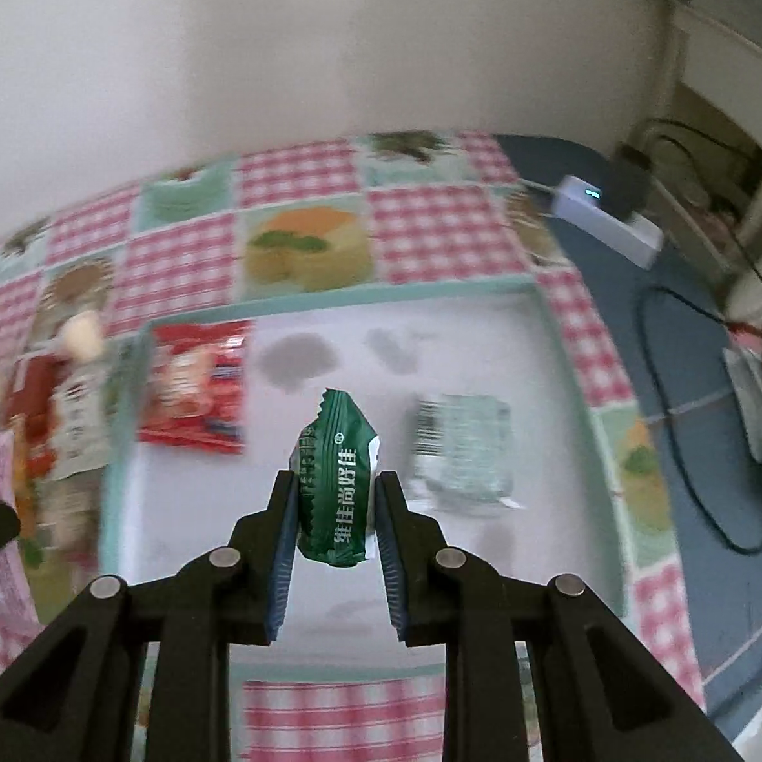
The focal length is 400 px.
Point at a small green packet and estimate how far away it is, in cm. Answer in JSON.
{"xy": [332, 478], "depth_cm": 10.7}
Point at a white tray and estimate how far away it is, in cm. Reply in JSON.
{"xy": [344, 305], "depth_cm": 27.2}
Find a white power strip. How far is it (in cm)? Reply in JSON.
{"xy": [606, 221], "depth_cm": 29.2}
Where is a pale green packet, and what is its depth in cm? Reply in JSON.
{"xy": [464, 452], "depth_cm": 20.2}
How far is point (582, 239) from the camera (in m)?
0.311
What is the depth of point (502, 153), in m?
0.378
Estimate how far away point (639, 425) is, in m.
0.222
